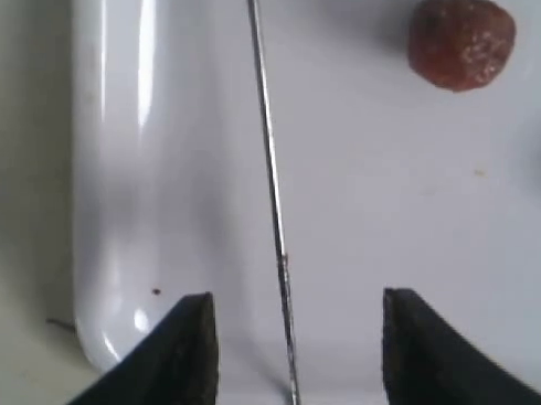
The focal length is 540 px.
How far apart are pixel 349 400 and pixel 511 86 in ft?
0.332

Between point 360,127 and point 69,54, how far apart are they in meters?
0.069

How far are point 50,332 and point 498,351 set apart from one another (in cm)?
12.9

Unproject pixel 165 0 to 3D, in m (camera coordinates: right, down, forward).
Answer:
(-0.022, -0.043, 0.116)

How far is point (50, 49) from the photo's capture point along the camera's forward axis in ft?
0.398

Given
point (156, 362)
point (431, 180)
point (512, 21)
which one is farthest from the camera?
point (431, 180)

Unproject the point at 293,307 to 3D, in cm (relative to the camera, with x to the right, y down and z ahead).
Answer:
(0.6, 2.9, 15.2)

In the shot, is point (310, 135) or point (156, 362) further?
point (310, 135)

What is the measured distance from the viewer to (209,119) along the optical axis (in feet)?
0.418

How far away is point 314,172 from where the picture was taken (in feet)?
0.447

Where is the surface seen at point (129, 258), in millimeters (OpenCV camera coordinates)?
(-35, 14, 139)

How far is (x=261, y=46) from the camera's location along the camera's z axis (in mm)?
122

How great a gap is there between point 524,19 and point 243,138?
7.1 centimetres

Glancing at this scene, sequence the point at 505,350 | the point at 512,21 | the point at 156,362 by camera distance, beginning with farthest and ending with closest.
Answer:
1. the point at 505,350
2. the point at 512,21
3. the point at 156,362

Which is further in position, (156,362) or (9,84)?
(9,84)

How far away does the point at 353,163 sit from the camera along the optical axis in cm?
13.6

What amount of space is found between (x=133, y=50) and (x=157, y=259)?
0.170ft

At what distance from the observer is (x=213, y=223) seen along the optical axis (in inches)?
5.47

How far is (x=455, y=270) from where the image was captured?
15.1 centimetres

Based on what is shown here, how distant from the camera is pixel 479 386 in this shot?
0.080 m

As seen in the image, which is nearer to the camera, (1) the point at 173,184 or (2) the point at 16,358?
(1) the point at 173,184

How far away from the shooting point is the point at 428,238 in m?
0.147

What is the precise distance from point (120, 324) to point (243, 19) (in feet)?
0.280
